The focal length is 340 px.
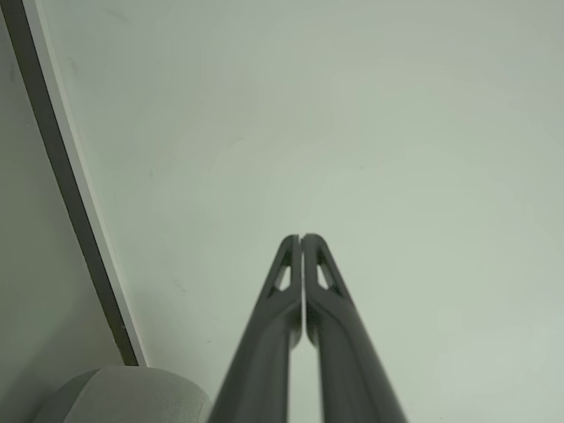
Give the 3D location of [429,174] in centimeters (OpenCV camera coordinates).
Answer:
(28.8, -7.2, 65.5)

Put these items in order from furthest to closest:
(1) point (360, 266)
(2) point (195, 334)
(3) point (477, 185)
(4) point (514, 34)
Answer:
(2) point (195, 334) → (1) point (360, 266) → (3) point (477, 185) → (4) point (514, 34)

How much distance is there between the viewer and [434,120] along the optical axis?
60.6 cm

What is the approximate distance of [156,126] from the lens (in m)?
0.65

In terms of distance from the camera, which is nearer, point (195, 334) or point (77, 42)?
point (77, 42)

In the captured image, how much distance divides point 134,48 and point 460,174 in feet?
2.07

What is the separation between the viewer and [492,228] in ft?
2.29

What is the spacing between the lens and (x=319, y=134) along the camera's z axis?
63.3cm

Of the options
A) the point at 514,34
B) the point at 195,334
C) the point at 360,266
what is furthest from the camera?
the point at 195,334

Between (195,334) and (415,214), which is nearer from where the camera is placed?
(415,214)

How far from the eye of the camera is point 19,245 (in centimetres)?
61.5

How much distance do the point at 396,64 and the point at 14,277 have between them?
759 mm

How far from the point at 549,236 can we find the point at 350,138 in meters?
0.48

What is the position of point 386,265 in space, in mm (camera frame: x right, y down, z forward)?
(236, 121, 759)

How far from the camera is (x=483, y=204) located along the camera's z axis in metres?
0.67

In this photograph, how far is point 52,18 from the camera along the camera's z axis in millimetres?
567

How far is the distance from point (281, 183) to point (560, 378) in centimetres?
96.5

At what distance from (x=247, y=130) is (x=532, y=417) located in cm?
119.7

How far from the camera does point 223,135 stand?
645 millimetres

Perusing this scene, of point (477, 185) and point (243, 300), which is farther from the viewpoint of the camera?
point (243, 300)

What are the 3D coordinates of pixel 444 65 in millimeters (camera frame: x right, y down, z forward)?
(274, -246, 563)

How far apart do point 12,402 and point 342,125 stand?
76.8 cm

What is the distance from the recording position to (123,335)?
900 mm
